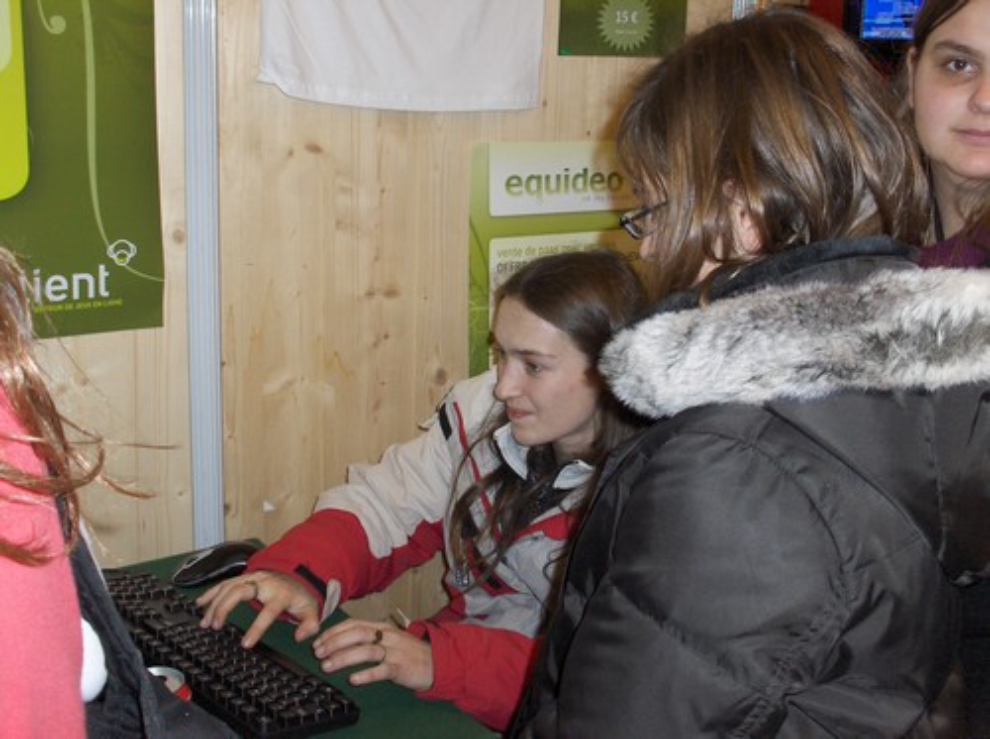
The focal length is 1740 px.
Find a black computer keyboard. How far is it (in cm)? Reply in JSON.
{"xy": [226, 664], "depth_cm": 193.9}
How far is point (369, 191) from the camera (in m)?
2.63
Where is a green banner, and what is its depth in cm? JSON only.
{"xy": [537, 216], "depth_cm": 285.2}
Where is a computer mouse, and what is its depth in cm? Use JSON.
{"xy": [214, 563], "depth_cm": 225.0}
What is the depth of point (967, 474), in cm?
154.6
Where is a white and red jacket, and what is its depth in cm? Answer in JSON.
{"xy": [416, 529], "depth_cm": 247.7}
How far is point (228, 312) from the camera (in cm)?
249.7
